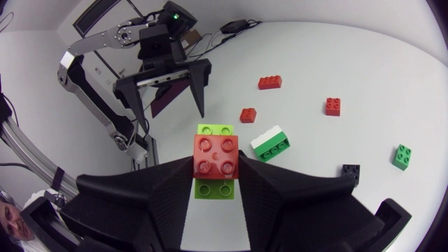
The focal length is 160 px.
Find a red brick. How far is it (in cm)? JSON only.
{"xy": [215, 157], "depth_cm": 11.1}
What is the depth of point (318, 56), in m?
0.389
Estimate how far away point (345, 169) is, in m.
0.172
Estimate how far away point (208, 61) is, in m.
0.251
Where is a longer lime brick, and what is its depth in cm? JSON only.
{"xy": [215, 129], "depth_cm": 13.9}
